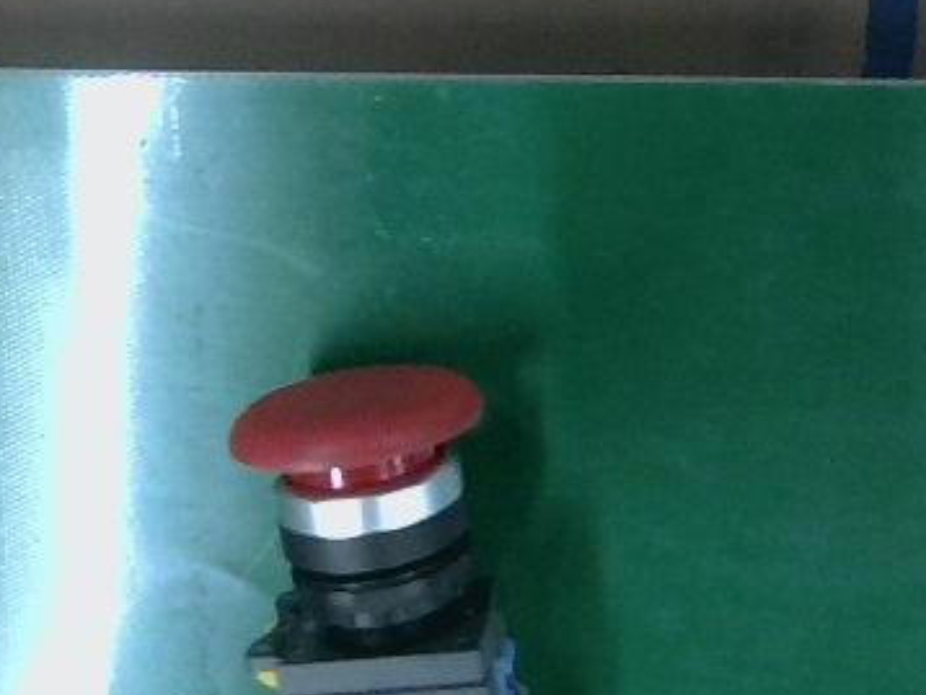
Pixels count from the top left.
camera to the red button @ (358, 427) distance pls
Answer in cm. roughly 16.6 cm
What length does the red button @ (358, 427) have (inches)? roughly 1.4 in
